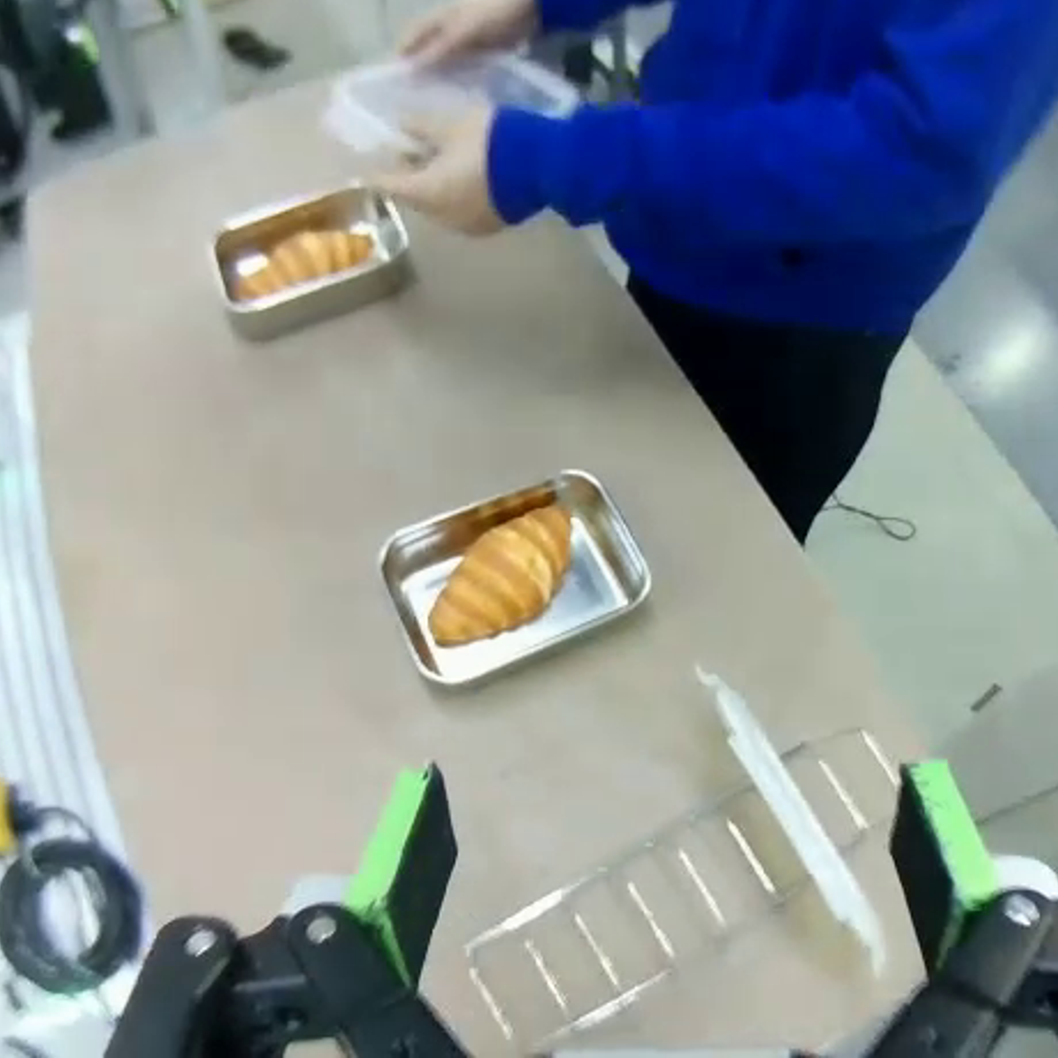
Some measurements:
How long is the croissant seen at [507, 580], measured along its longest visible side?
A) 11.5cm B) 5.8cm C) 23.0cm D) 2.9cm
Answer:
A) 11.5cm
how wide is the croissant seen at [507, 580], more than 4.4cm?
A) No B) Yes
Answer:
B) Yes
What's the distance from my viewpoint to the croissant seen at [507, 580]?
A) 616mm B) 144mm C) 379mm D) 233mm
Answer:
A) 616mm
